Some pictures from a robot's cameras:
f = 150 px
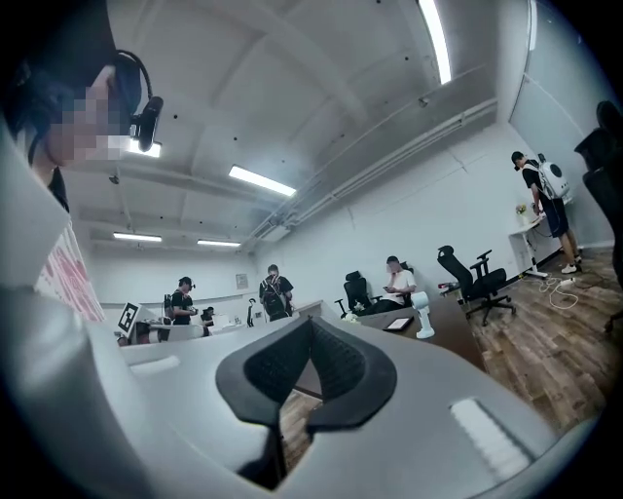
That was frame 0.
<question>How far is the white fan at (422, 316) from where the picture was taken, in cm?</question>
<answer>46cm</answer>
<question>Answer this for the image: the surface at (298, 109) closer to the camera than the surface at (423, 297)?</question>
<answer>no</answer>
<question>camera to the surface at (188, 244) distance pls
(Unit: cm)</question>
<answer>389cm</answer>
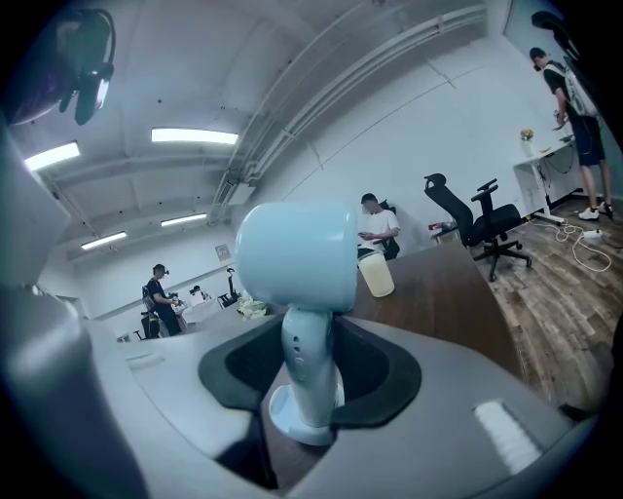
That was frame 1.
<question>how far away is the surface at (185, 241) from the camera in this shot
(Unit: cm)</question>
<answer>401cm</answer>
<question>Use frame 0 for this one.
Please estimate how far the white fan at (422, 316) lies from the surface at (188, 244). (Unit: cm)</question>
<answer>555cm</answer>
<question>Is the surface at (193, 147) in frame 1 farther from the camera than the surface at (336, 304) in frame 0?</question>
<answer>no</answer>
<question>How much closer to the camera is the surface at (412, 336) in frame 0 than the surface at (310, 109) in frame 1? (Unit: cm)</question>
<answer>132cm</answer>
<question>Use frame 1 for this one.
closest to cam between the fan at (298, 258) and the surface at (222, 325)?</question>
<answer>the fan at (298, 258)</answer>
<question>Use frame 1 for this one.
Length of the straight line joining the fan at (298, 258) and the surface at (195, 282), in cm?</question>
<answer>553cm</answer>
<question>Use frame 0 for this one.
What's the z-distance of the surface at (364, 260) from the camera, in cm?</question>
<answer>299cm</answer>
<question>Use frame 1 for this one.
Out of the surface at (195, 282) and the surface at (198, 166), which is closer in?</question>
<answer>the surface at (198, 166)</answer>
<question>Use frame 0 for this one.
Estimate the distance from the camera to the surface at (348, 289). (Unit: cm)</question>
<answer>294cm</answer>
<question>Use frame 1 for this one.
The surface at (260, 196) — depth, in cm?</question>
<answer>388cm</answer>
